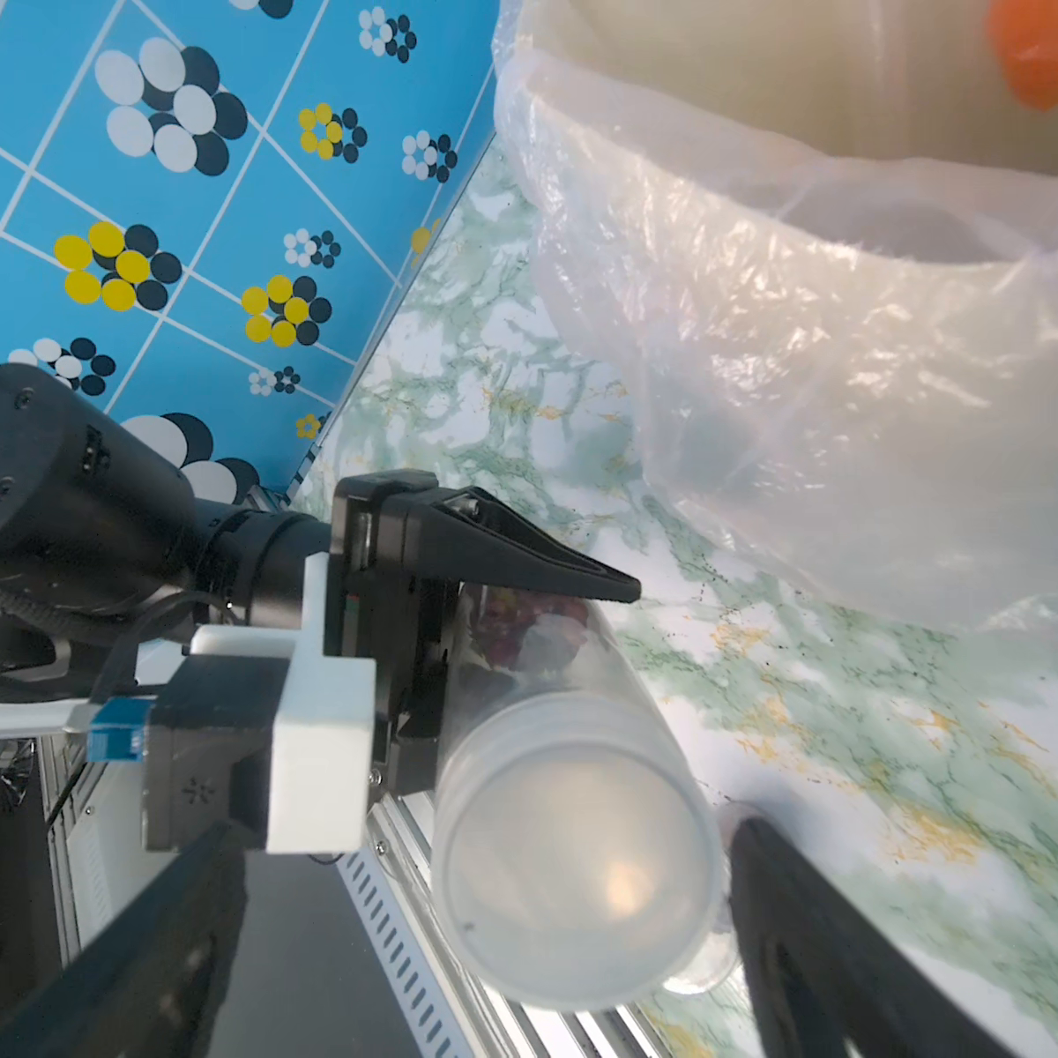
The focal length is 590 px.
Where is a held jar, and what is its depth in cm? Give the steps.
Pixel: (576, 826)
Edge pixels: (435, 791), (713, 818)
Span in pixels = √((713 - 435)² + (818 - 791)²) = 279 px
True span ≈ 4.8 cm
Distance from the camera = focal length · true span / span in pixels = 590 · 4.8 / 279 = 10.2 cm
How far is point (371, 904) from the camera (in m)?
0.45
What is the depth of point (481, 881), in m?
0.10
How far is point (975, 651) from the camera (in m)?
0.29
